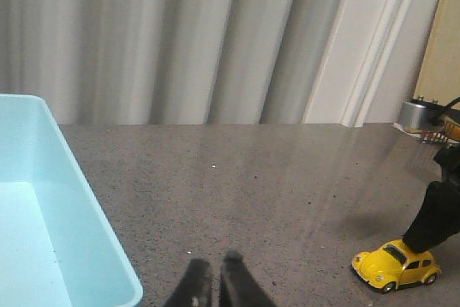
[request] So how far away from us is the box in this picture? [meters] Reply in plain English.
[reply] The box sits about 0.335 meters away.
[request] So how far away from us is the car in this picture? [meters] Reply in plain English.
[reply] The car sits about 0.444 meters away.
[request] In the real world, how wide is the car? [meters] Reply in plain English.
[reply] Approximately 0.049 meters.
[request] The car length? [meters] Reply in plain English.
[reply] 0.084 meters.
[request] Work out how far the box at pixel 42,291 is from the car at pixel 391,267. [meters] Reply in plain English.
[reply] About 0.338 meters.
